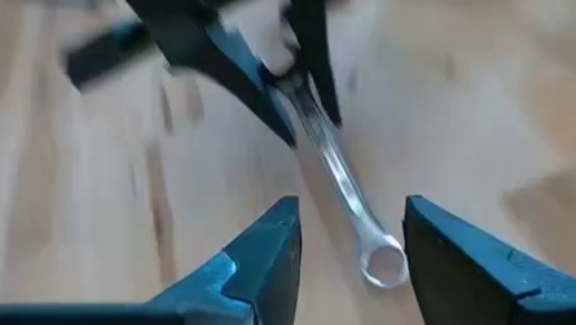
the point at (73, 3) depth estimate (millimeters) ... 399
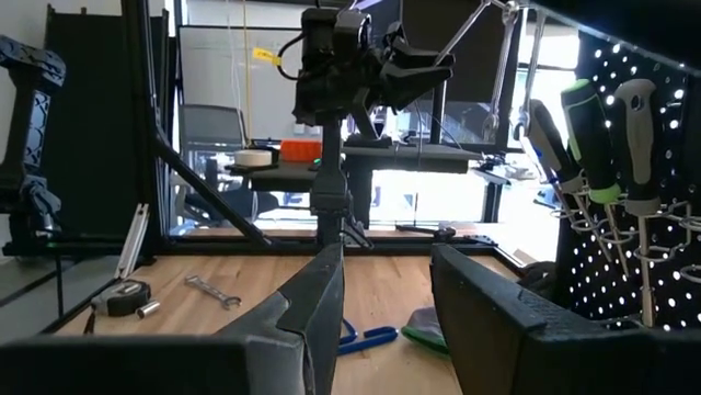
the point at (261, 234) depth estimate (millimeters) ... 746
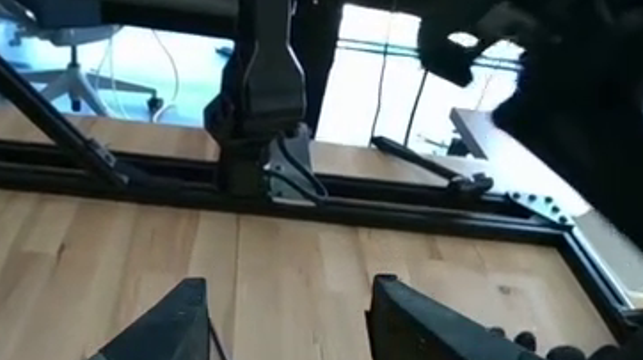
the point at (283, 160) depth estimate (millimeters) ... 675
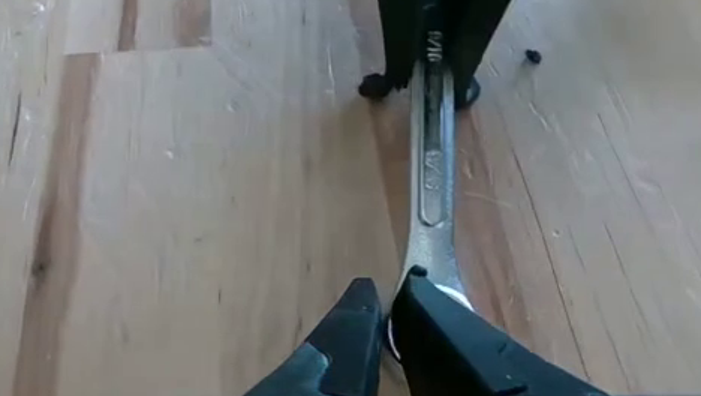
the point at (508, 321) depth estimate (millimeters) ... 100
